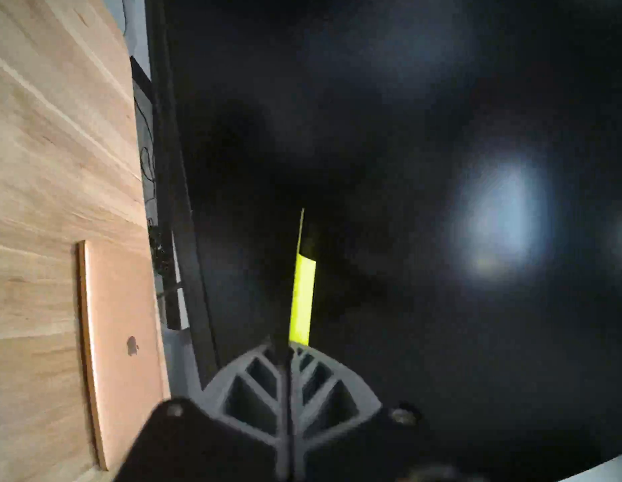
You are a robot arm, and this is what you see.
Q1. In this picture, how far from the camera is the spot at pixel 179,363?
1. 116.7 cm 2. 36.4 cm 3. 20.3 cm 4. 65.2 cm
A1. 1

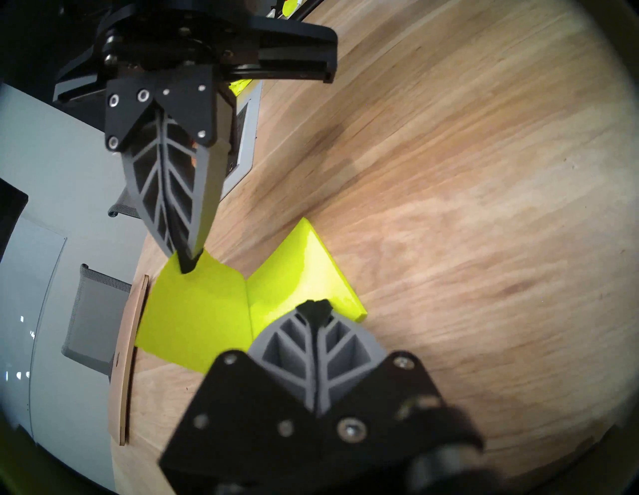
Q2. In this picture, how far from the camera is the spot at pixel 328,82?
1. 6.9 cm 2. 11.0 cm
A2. 2

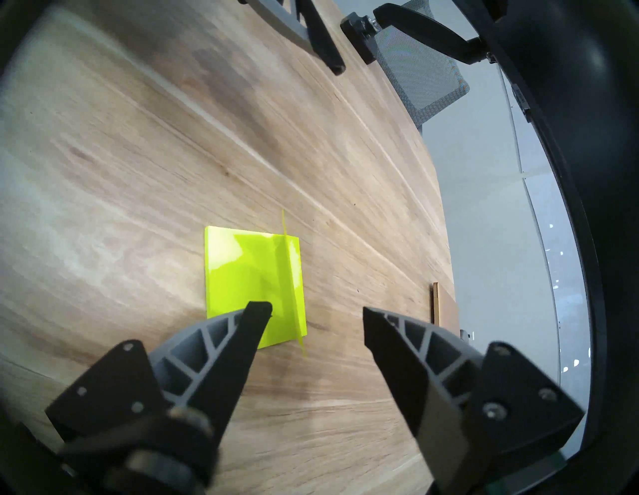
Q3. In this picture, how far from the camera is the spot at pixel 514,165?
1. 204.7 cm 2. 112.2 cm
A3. 1

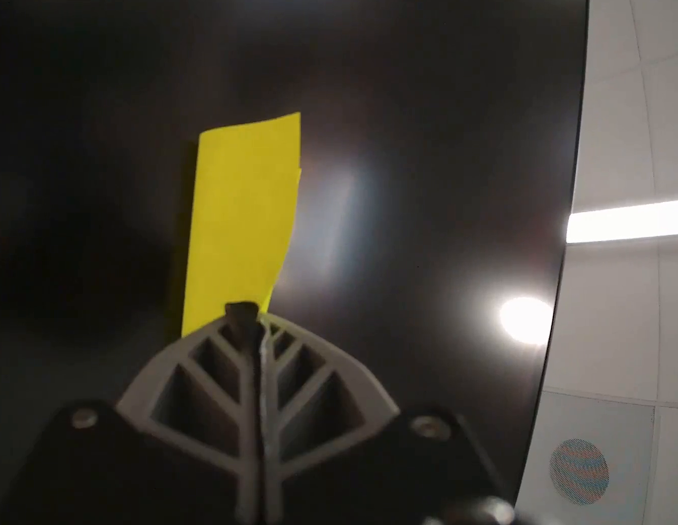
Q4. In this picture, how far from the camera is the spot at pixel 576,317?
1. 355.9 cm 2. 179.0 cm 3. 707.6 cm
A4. 2

